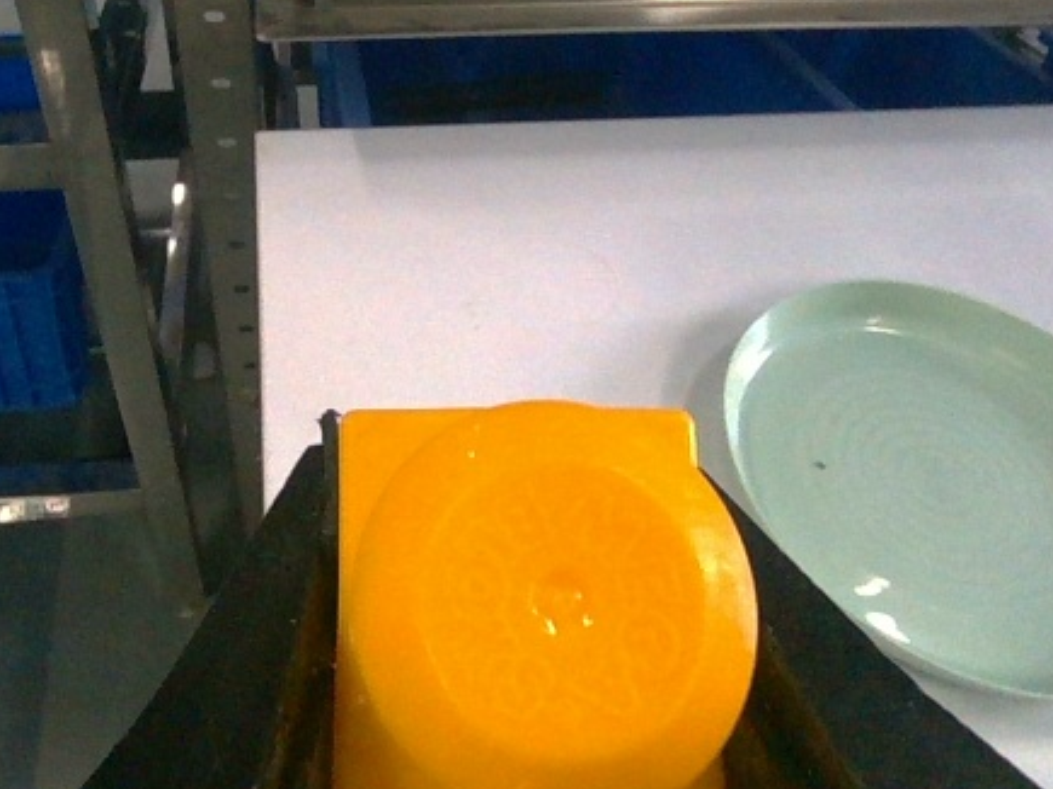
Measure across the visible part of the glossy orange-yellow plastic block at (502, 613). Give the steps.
Real size ≈ 3.0 cm
Edges: (337, 613), (756, 613)
Size in pixels = 756 - 337 = 419 px
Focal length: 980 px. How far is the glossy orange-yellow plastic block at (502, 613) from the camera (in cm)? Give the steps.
Depth = focal length × real size / size in pixels = 980 × 3.0 / 419 = 7.0 cm
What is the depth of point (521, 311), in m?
0.451
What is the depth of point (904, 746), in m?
0.064
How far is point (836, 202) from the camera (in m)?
0.522
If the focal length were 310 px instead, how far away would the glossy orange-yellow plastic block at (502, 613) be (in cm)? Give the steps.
Depth = focal length × real size / size in pixels = 310 × 3.0 / 419 = 2.2 cm
